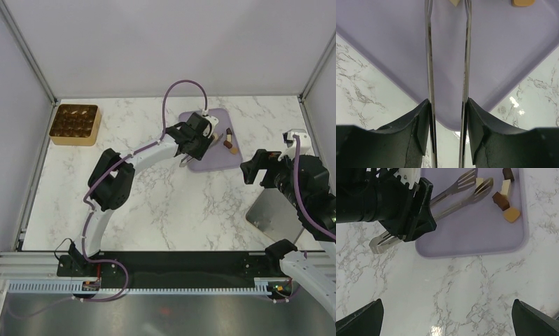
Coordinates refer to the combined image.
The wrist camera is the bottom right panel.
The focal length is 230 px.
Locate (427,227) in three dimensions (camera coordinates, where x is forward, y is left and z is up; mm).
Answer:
(415, 35, 42)

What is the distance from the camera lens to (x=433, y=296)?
0.45 m

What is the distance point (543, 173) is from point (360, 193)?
1.205ft

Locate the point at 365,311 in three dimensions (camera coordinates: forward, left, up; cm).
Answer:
(11.9, 4.3, -3.1)

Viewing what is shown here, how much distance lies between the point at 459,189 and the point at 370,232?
0.755 ft

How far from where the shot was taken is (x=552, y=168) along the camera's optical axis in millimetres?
480

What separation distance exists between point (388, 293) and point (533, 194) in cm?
35.5

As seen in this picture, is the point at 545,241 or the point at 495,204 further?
the point at 495,204

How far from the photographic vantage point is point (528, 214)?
0.46 m

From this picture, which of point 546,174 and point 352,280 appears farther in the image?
point 352,280

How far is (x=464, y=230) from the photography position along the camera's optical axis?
18.97 inches

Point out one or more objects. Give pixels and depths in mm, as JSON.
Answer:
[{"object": "cream chocolate", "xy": [480, 183], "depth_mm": 497}, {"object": "tray", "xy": [462, 237], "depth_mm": 477}]

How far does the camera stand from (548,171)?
48.1 cm

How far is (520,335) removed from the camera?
0.13 meters

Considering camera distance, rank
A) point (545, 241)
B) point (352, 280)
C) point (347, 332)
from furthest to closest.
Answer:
point (352, 280), point (545, 241), point (347, 332)

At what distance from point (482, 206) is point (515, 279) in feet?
0.55

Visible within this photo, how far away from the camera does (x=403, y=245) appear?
20.20 inches

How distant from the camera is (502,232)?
457 millimetres
